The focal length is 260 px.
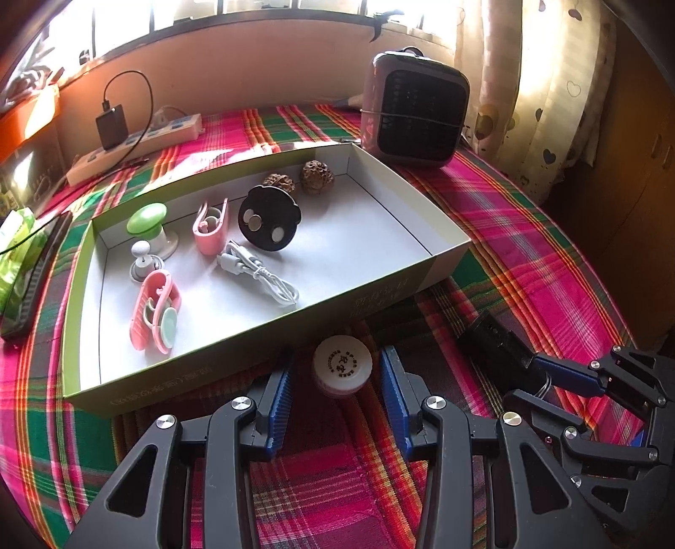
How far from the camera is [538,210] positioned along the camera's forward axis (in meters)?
0.28

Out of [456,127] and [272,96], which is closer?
[456,127]

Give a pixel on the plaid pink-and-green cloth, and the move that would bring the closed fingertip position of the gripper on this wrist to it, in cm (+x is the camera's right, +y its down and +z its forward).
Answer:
[527, 262], offset (18.0, -5.8, 6.8)

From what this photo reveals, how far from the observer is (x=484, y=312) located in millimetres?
158

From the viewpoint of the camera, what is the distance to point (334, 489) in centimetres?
9.1

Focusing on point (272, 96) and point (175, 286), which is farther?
point (272, 96)

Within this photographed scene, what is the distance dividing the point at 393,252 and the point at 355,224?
0.121 feet

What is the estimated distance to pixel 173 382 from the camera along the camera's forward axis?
9.4cm

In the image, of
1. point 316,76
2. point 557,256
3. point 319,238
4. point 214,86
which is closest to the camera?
point 319,238

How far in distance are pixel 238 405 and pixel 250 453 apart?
0.058 ft

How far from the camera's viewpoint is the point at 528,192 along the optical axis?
25.78 inches

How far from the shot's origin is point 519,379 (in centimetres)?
11.2

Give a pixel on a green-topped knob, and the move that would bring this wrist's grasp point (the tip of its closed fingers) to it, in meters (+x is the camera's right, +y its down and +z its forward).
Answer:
(147,220), offset (-0.127, -0.080, 0.006)

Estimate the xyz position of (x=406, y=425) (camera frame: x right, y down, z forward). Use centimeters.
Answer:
(2.2, 4.4, 7.2)

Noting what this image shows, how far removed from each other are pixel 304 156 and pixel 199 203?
96mm

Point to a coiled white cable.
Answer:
(259, 275)

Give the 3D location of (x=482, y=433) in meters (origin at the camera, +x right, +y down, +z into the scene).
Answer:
(0.047, 0.047, 0.064)

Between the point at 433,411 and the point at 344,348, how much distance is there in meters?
0.05

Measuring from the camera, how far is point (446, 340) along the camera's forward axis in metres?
0.14

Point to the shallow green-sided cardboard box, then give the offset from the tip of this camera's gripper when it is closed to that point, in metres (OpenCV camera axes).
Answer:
(262, 354), offset (-0.035, -0.003, -0.016)

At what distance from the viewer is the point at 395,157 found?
0.26m
